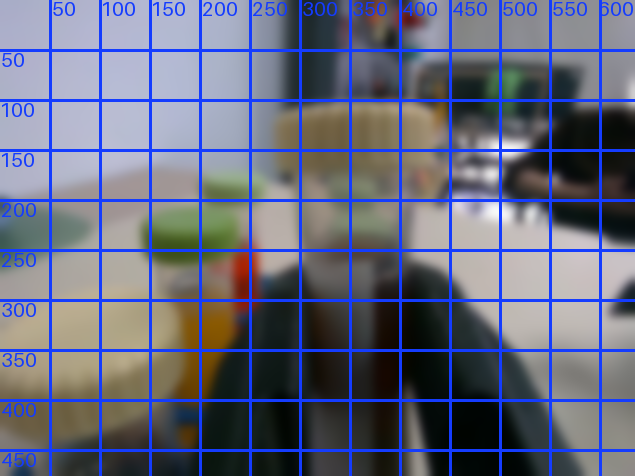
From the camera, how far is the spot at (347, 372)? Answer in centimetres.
7.9
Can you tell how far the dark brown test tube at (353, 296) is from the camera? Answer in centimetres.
7.6
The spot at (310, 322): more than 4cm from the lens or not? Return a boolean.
true
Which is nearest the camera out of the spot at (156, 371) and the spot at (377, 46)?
spot at (156, 371)
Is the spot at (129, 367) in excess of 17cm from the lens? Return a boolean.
false
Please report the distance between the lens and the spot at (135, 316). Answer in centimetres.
9.2
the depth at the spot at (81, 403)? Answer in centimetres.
7.2
